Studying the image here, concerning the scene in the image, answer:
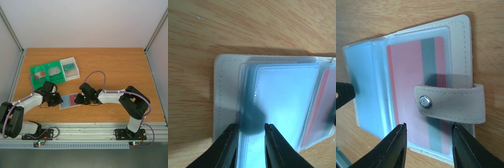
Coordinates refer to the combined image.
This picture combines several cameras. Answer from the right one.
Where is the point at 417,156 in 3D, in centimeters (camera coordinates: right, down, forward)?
(-0.2, 6.9, 13.0)

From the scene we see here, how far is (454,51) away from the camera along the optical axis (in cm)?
8.1

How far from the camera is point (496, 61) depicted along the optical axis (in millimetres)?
74

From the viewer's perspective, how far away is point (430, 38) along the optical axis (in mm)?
88

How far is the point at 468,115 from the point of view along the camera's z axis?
0.073 meters

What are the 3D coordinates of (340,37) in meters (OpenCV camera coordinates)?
(-0.102, -0.060, 0.183)

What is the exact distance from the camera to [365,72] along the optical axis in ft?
0.448

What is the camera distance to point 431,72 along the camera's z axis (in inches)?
3.58

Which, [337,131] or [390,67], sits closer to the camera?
[390,67]

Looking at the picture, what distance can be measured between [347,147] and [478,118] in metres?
0.246

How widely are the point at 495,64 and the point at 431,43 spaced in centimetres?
4.0

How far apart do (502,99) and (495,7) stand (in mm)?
50

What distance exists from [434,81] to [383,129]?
0.082 metres

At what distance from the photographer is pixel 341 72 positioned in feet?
0.660

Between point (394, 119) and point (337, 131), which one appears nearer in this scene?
point (394, 119)

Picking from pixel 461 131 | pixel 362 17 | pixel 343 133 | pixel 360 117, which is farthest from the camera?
pixel 343 133

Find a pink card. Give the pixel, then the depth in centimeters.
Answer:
(406, 80), 10.6 centimeters

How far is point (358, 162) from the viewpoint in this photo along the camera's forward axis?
54 mm
